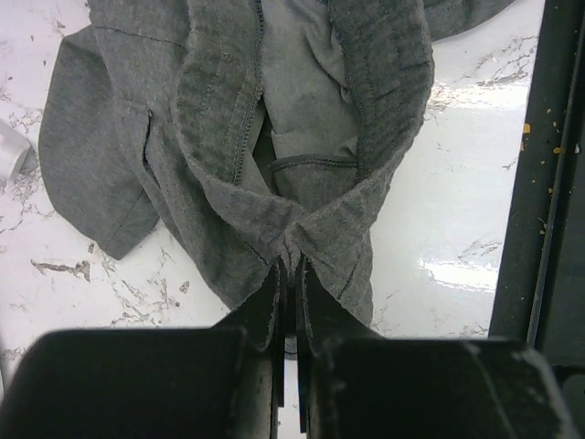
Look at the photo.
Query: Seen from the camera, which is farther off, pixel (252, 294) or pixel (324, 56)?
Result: Pixel (324, 56)
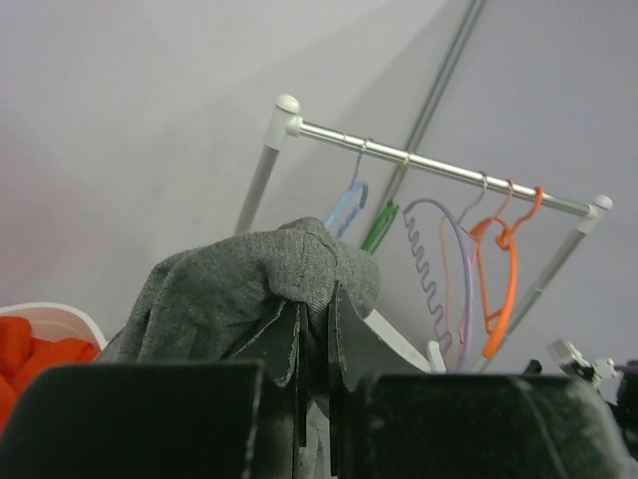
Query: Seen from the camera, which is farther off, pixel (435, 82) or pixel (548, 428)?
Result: Pixel (435, 82)
